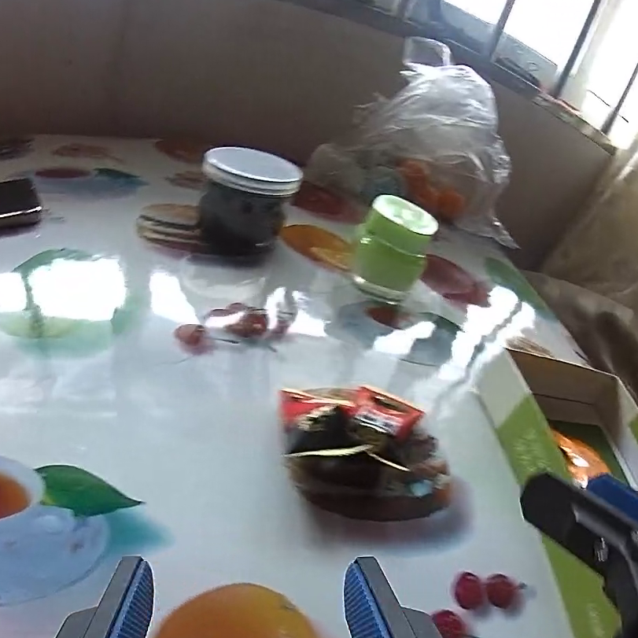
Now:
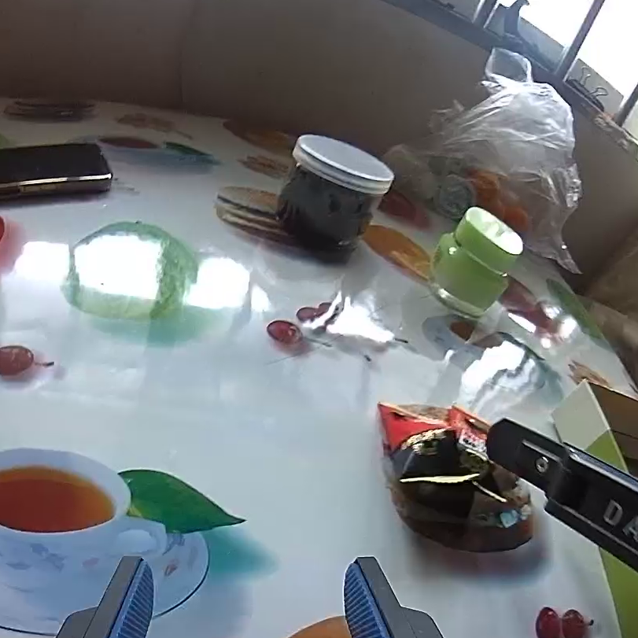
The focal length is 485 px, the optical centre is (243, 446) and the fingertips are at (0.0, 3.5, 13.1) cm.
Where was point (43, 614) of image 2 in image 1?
out of view
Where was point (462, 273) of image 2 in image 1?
[376, 260]
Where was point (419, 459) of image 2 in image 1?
[307, 434]
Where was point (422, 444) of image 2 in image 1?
[309, 421]
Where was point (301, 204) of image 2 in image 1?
[218, 213]
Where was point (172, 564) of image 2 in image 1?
[78, 543]
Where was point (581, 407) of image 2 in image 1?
[502, 374]
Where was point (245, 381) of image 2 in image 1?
[153, 381]
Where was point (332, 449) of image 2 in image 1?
[232, 434]
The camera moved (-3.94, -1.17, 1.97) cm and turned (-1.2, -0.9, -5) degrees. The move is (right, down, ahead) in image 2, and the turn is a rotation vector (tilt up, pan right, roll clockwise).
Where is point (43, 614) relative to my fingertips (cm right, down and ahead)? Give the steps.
Match in image 1: out of view, so can't triangulate
Estimated depth ≈ 13.5 cm
Right of the camera ≈ -6.2 cm
Down from the camera ≈ 5.2 cm
From the fingertips = (right, down, depth) − fingertips = (-6.2, 5.2, 13.5) − (0.0, 3.5, 13.1) = (-6.2, 1.7, 0.4) cm
Is that point where the fingertips would close? no
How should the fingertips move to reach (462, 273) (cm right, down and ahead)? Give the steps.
Match in image 1: (376, 260)
Lens distortion: too large to triangulate
Estimated depth ≈ 29.2 cm
Right of the camera ≈ 14.9 cm
Down from the camera ≈ -11.8 cm
From the fingertips = (right, down, depth) − fingertips = (14.9, -11.8, 29.2) − (0.0, 3.5, 13.1) = (14.9, -15.3, 16.1) cm
Is that point where the fingertips would close? no
